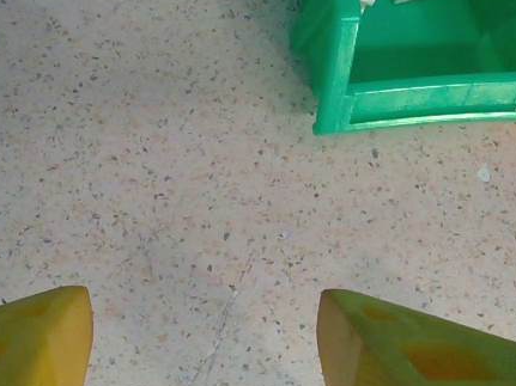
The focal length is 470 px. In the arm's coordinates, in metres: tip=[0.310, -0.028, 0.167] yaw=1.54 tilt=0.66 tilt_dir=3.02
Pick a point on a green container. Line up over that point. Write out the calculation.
Green container: at (486, 50)
Spot straight below the gripper: (184, 261)
Error right in the picture ~ 0.169 m
Error up in the picture ~ 0.117 m
Picture right, in the arm's axes = (cos(yaw), sin(yaw)) = (cos(1.54), sin(1.54)) = (0.031, 1.000)
Picture up, in the arm's axes = (-sin(yaw), cos(yaw)) = (-1.000, 0.031)
Move = error right * picture right + error up * picture up = 0.169 * (0.031, 1.000) + 0.117 * (-1.000, 0.031) = (-0.112, 0.173) m
Target = tip + move = (0.310, -0.028) + (-0.112, 0.173) = (0.198, 0.145) m
Length of the move = sqrt((-0.112)**2 + 0.173**2) = 0.206 m
Lined up already (within 0.02 m)? 0.206 >= 0.02, so no
